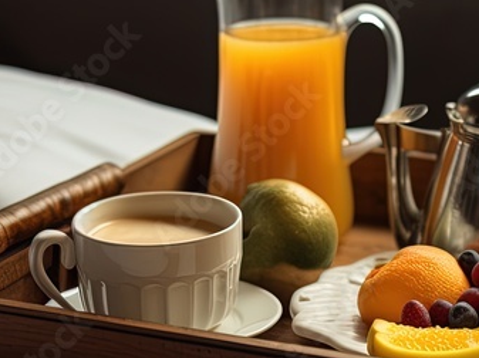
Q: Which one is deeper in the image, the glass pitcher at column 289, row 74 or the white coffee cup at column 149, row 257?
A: That's the glass pitcher.
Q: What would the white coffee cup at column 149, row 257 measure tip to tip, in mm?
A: close to 122 mm
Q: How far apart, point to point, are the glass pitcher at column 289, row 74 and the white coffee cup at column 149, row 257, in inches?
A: Close to 9.4 in.
